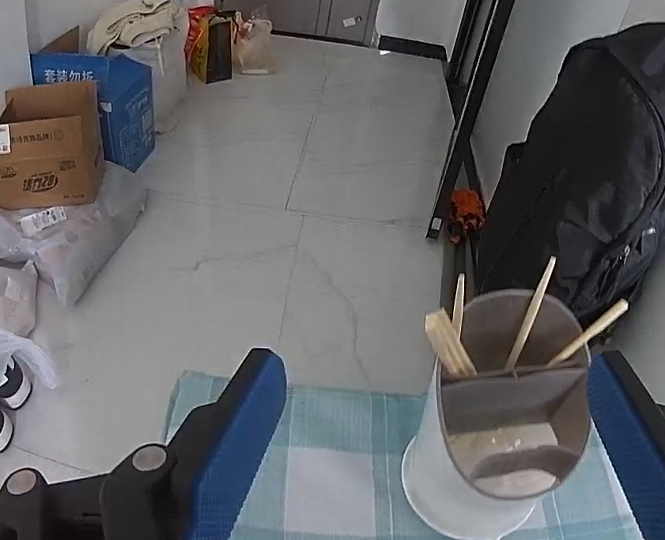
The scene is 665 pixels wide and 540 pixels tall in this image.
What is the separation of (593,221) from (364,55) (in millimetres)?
2024

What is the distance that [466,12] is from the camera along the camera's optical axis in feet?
6.274

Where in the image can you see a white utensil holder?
[475,456]

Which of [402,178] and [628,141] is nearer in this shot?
[628,141]

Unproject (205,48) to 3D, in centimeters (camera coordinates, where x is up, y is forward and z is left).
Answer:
(83.1, 171.1, 52.3)

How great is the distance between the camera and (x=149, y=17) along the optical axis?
3.881 ft

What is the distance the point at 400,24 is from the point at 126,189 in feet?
5.707

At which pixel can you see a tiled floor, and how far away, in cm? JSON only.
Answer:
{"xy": [293, 187], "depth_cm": 137.5}

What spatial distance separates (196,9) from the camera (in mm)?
1711

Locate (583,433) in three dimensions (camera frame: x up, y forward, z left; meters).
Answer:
(-0.116, 0.288, -0.165)

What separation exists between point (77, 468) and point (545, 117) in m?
0.933

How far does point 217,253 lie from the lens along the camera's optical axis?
1155 mm

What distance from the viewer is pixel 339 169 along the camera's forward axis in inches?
57.53

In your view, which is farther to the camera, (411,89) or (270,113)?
(411,89)

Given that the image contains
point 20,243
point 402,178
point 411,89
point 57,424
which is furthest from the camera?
point 411,89

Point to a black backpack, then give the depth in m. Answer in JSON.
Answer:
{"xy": [610, 171], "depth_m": 0.428}

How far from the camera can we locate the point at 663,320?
492mm

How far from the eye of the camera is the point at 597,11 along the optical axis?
2.359ft

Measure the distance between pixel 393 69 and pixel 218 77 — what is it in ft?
2.717

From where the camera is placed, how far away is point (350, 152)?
5.077ft
